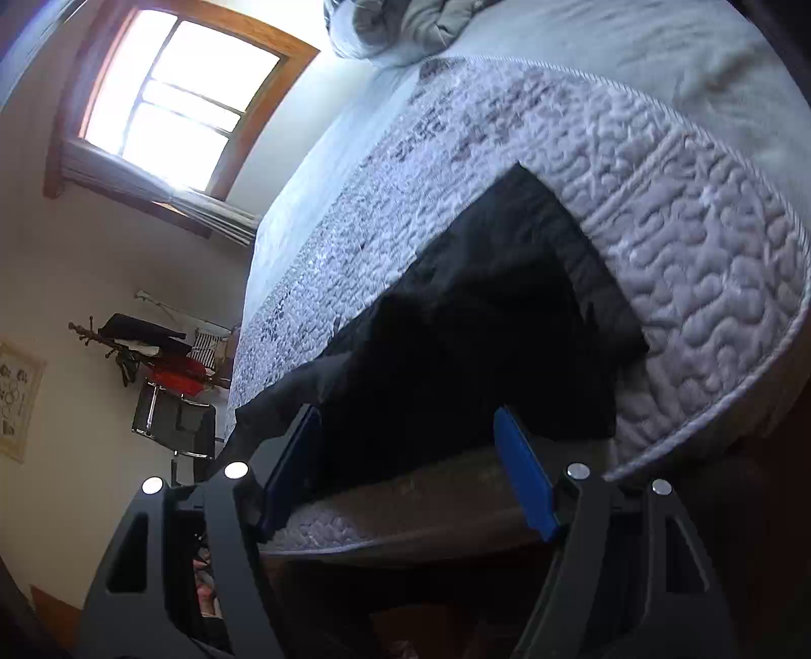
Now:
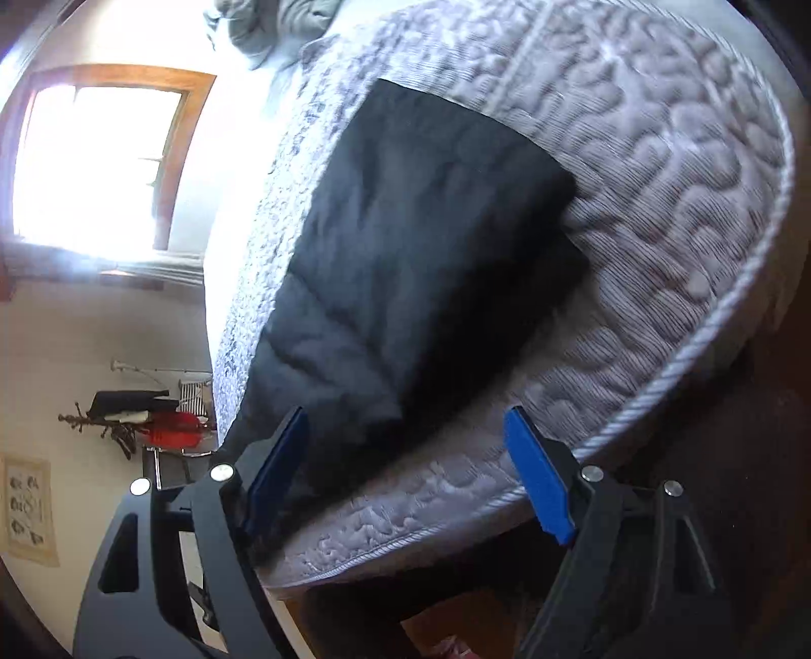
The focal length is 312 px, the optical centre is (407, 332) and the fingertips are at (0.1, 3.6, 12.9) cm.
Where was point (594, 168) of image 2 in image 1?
[670, 285]
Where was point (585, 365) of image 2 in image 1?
[628, 416]
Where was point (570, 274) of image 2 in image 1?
[637, 352]
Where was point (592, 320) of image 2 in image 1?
[642, 386]
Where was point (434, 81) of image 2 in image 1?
[567, 162]
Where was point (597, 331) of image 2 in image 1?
[643, 395]
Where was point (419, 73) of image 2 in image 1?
[555, 147]
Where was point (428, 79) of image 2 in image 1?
[562, 157]
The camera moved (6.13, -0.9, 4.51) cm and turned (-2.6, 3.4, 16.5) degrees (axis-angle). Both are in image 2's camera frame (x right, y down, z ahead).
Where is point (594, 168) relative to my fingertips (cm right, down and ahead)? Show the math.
In image 1: (670, 285)
Lens distortion: too large to triangulate
Depth ~ 11.0 cm
Right of the camera ~ 8.7 cm
Down from the camera ~ -7.6 cm
Offset = (right, down, depth) - fingertips = (8.7, -7.6, 11.0) - (0.1, 3.6, 12.9) = (8.6, -11.2, -1.9) cm
If I closed now, would that point be between the fingertips? no
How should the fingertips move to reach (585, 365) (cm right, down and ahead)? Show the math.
In image 1: (628, 416)
Lens distortion: too large to triangulate
Depth ~ 11.9 cm
Right of the camera ~ 7.7 cm
Down from the camera ~ 1.4 cm
Offset = (right, down, depth) - fingertips = (7.7, 1.4, 11.9) - (0.1, 3.6, 12.9) = (7.6, -2.2, -1.0) cm
If I closed now, would that point be between the fingertips? no
